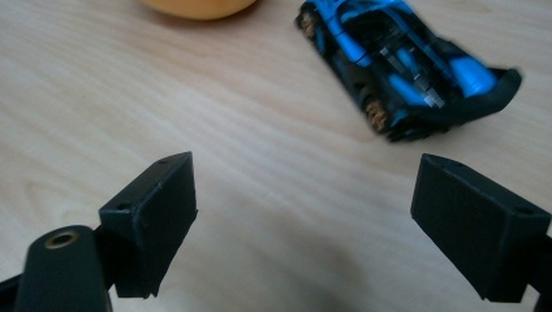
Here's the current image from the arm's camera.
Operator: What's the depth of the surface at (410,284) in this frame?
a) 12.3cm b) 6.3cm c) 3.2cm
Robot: a
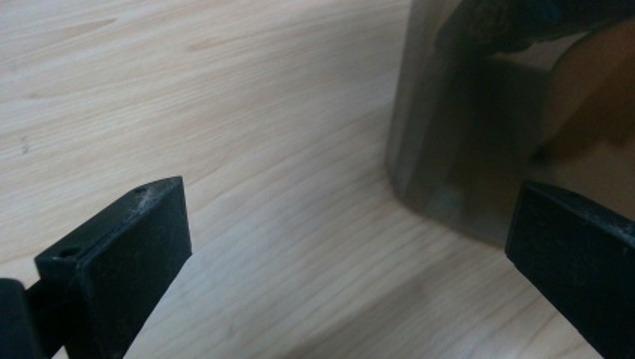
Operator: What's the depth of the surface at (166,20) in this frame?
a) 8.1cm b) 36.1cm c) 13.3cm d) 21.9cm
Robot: d
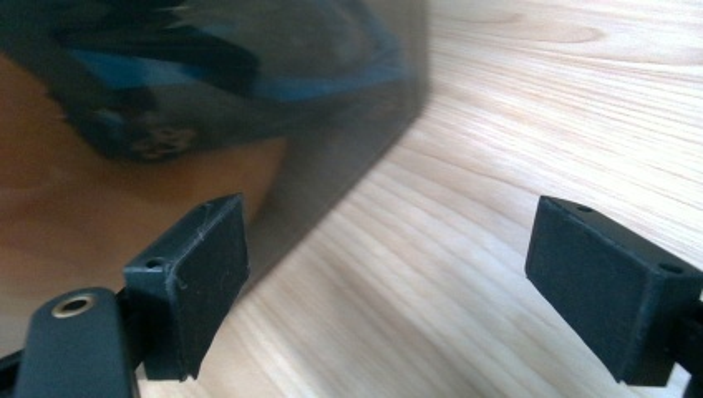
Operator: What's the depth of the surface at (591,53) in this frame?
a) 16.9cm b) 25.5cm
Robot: a
